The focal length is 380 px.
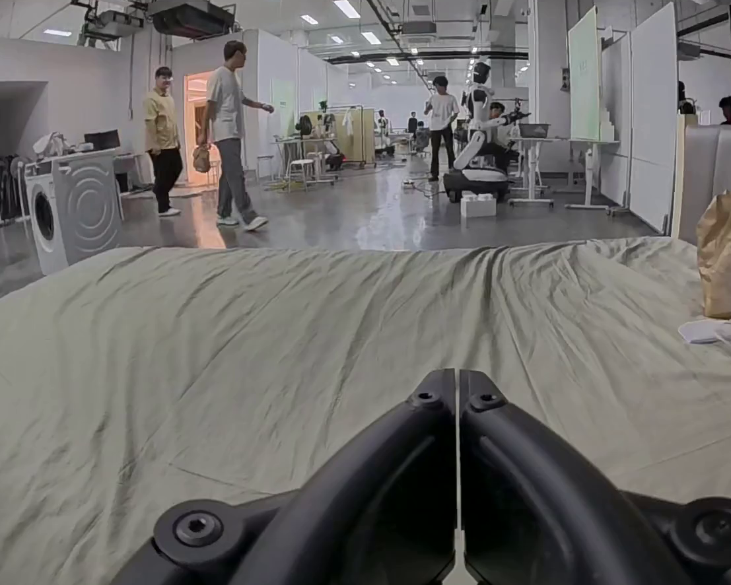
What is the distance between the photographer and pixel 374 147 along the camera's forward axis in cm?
665.1

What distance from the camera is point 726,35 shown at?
147.48 inches

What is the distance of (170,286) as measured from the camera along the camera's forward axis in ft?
2.874

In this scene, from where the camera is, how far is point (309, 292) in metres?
0.803

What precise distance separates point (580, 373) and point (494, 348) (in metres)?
0.136

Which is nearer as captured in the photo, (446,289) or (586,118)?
(446,289)

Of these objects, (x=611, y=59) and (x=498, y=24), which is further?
(x=498, y=24)

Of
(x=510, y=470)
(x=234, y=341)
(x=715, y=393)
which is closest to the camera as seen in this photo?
(x=510, y=470)

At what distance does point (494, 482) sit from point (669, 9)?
2.986 metres

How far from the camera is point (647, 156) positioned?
223.3cm

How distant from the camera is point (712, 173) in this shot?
0.621 meters

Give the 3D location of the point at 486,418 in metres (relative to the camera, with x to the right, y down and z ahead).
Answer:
(0.026, 0.030, 0.083)

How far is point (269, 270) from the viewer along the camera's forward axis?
948mm

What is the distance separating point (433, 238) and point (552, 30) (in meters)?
4.265

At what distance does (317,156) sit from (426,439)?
235.07 inches

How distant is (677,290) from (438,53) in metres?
7.007

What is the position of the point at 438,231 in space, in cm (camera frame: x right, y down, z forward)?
(60.9, -50.8, 307.0)

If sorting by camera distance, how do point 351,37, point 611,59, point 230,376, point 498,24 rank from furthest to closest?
point 351,37
point 498,24
point 611,59
point 230,376

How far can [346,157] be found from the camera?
22.451 ft

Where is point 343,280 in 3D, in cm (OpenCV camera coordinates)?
(-5.1, -2.6, 85.1)

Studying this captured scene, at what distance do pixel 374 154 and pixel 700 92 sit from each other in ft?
23.648

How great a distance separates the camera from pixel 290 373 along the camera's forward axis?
53.9 cm

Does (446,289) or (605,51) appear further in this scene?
(605,51)
